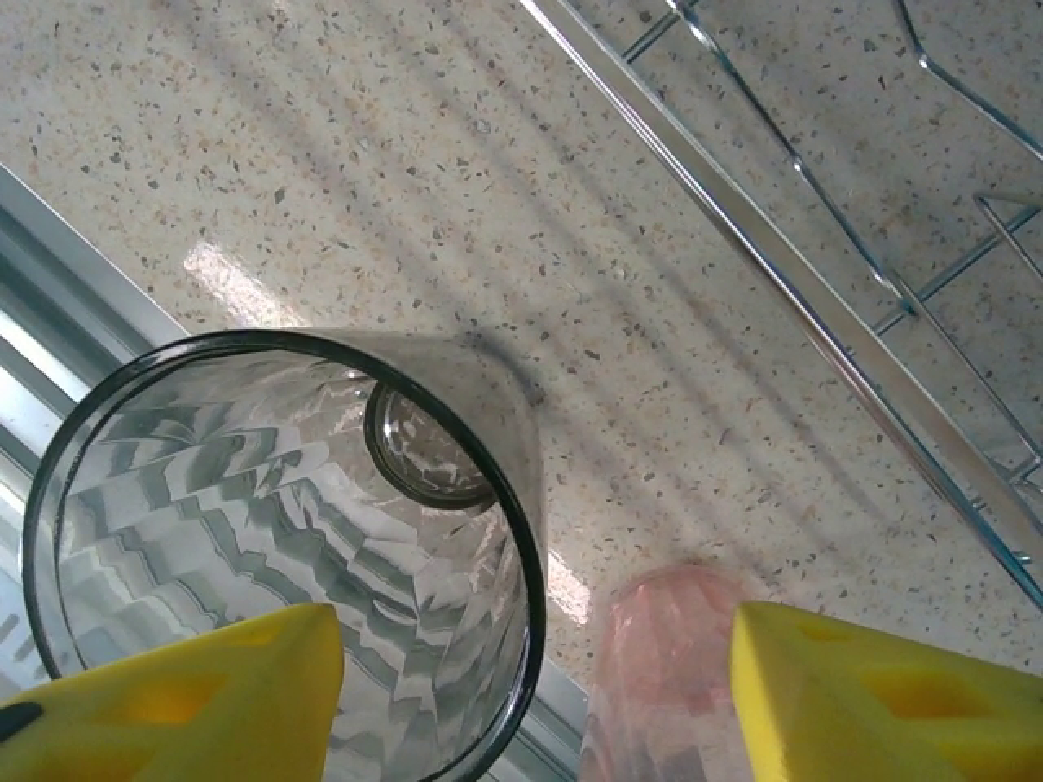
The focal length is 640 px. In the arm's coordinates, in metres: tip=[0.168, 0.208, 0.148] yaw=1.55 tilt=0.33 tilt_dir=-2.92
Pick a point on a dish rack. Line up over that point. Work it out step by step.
Dish rack: pixel (990, 487)
Going straight down, the gripper lands at: (533, 632)
Offset right in the picture ≈ 0.147 m
Offset up in the picture ≈ -0.016 m, after correcting for the viewing angle (in raw pixels, the point is above the landing spot)
Picture right, in the arm's axes = (cos(yaw), sin(yaw)) = (cos(1.55), sin(1.55)) = (0.021, 1.000)
Picture up, in the arm's axes = (-sin(yaw), cos(yaw)) = (-1.000, 0.021)
Move = offset right × picture right + offset up × picture up = 0.147 × (0.021, 1.000) + (-0.016) × (-1.000, 0.021) = (0.019, 0.147) m
Target = tip + move = (0.168, 0.208) + (0.019, 0.147) = (0.187, 0.355) m
Length of the move = √(0.019² + 0.147²) = 0.148 m
Lined up to begin with (within 0.02 m)? 0.148 ≥ 0.02, so no
